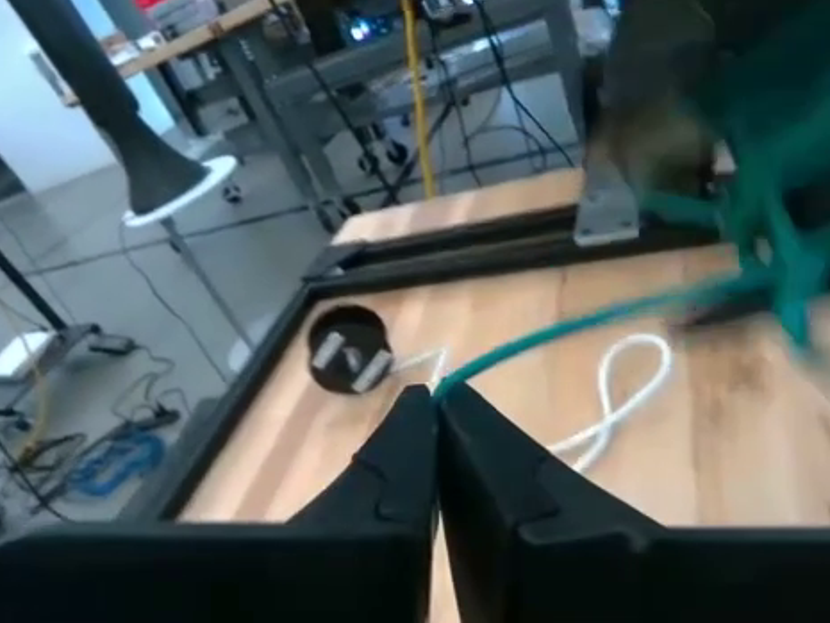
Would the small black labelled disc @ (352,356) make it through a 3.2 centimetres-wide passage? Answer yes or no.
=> no
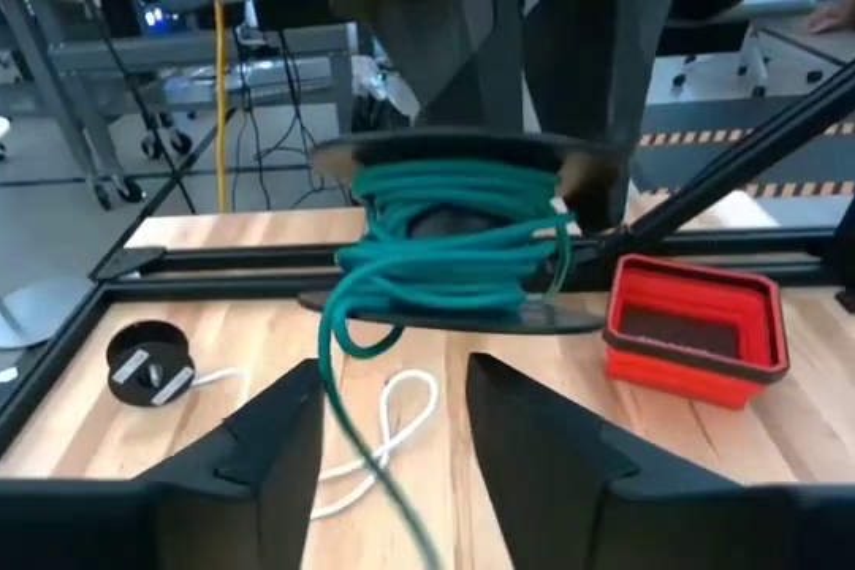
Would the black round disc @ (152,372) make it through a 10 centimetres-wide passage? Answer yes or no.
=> yes
